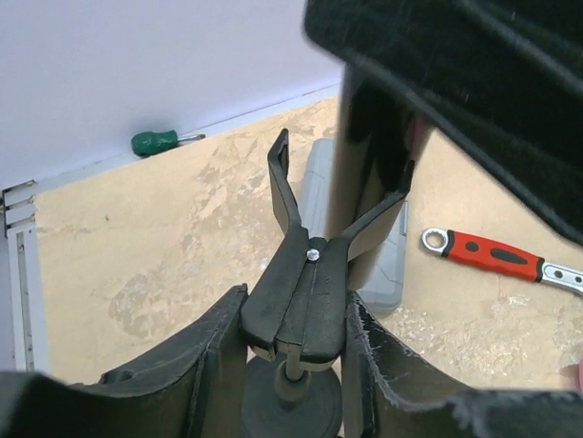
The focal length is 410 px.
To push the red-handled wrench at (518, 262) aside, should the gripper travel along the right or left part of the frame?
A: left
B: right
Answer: B
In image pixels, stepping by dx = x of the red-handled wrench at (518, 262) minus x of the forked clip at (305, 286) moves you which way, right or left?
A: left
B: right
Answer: B
